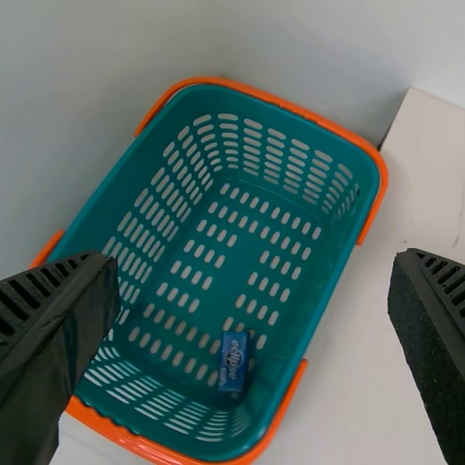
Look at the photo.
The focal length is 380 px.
Query: Given a 0.6 in finger opening, is the blue box at 232,361 too wide? Return a boolean.
Result: true
Query: To get to the basket at 308,310 in this view, which way must the blue box at 232,361 slide, left or right?
Result: right
